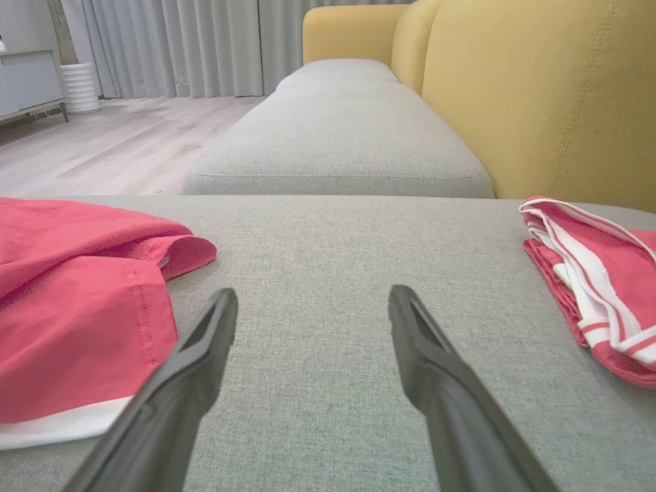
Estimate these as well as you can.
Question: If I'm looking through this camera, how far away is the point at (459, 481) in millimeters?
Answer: 62 mm

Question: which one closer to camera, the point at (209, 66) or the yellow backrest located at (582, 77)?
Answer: The yellow backrest located at (582, 77)

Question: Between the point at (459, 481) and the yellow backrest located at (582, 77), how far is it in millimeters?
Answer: 604 mm

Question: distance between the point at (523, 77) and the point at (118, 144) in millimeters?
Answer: 2193 mm

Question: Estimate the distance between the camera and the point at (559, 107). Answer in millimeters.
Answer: 546 mm

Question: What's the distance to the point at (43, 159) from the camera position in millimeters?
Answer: 1924 mm

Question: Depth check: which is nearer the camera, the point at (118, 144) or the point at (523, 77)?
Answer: The point at (523, 77)

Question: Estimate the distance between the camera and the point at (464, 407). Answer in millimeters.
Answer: 69 mm

